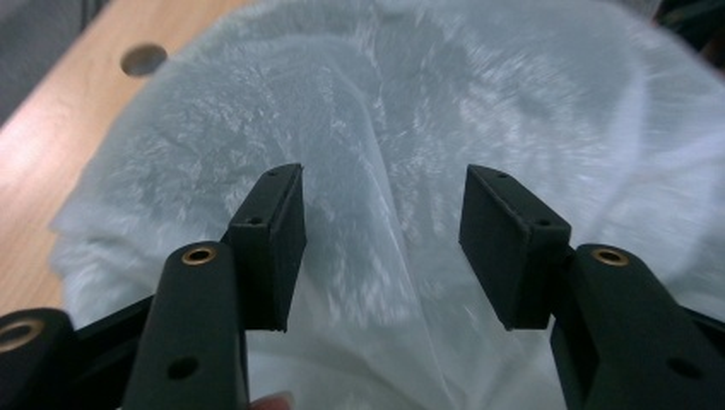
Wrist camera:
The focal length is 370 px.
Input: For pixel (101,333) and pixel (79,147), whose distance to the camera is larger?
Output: The more distant is pixel (79,147).
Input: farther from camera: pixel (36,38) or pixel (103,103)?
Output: Pixel (36,38), I'd say.
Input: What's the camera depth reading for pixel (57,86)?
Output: Somewhere near 15.1 inches.
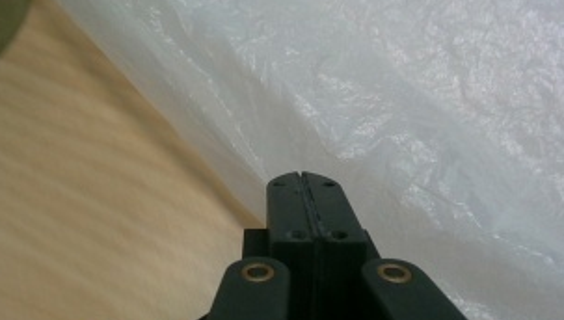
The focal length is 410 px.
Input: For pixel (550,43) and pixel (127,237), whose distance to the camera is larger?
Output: The more distant is pixel (550,43).
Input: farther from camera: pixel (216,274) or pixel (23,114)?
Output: Pixel (23,114), I'd say.
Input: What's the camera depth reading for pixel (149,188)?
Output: Somewhere near 5.1 inches.
